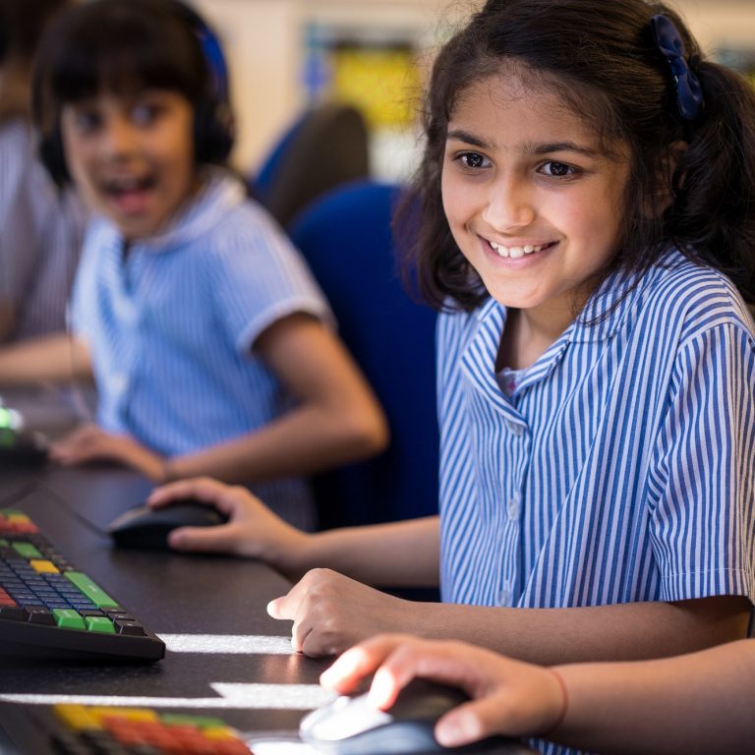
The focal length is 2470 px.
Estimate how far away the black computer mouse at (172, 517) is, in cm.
154.8
